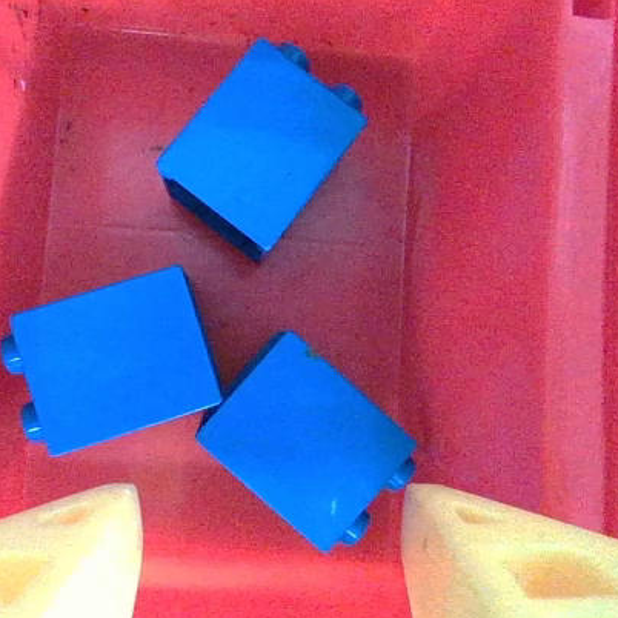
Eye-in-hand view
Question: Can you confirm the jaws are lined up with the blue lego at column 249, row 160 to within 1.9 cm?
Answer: No

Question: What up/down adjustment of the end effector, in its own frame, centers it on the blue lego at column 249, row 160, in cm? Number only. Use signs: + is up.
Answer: 4

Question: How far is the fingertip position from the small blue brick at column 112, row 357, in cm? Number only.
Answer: 5

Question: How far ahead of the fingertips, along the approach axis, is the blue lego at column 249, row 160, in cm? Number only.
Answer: 6

